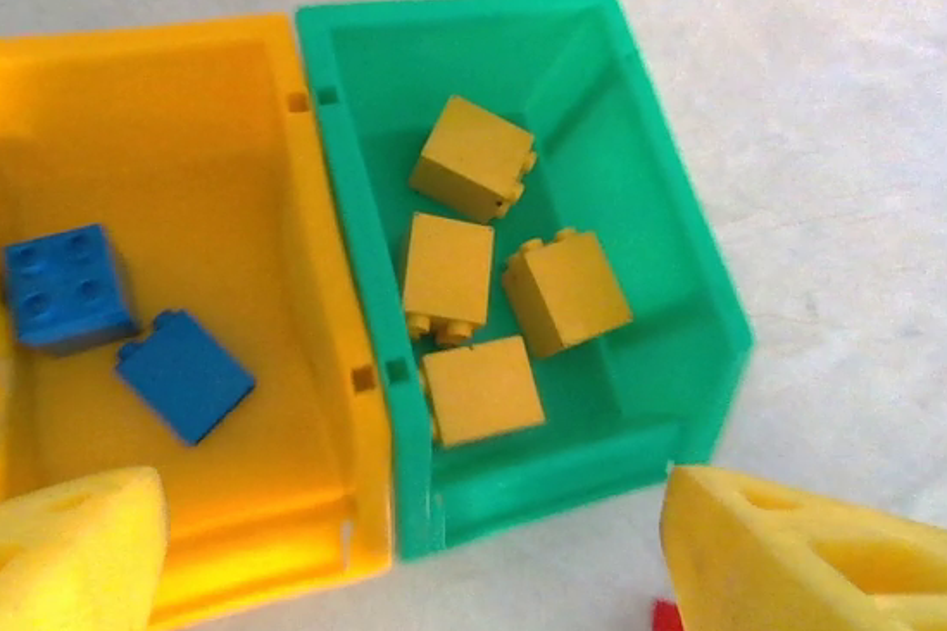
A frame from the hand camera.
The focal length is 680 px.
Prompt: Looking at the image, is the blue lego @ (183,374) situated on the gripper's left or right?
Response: Left.

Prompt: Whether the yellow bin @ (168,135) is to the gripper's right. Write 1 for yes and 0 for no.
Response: 0

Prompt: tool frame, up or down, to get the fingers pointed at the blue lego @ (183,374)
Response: Down.

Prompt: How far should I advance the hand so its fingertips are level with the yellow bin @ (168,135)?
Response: 18.0cm.

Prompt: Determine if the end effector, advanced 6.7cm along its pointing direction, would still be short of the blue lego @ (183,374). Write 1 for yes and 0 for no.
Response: 1

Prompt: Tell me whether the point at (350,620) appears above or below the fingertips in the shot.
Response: Below.

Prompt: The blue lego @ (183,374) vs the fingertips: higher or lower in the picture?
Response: Higher.

